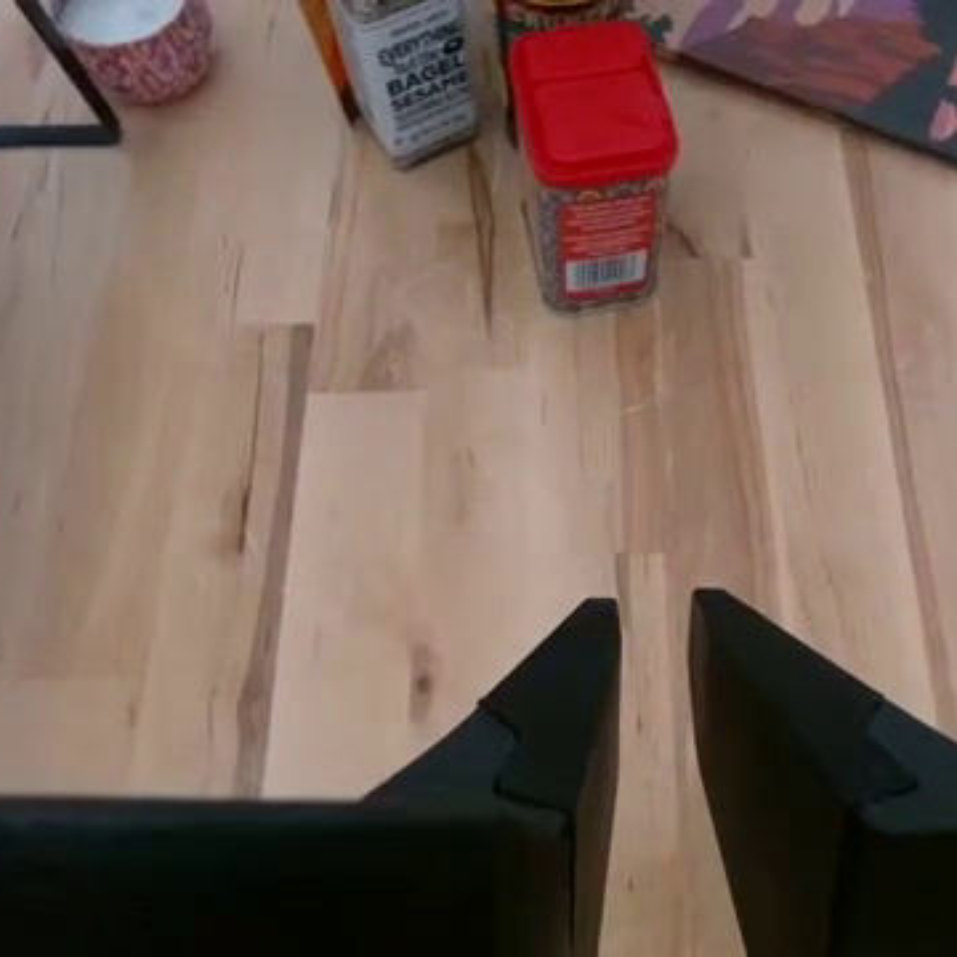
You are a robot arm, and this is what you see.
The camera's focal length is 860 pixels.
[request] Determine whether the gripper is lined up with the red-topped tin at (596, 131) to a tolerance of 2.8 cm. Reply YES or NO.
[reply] NO
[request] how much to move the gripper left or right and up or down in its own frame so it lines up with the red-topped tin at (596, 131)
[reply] left by 0.007 m, up by 0.068 m
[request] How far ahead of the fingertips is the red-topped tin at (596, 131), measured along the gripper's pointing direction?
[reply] 0.200 m
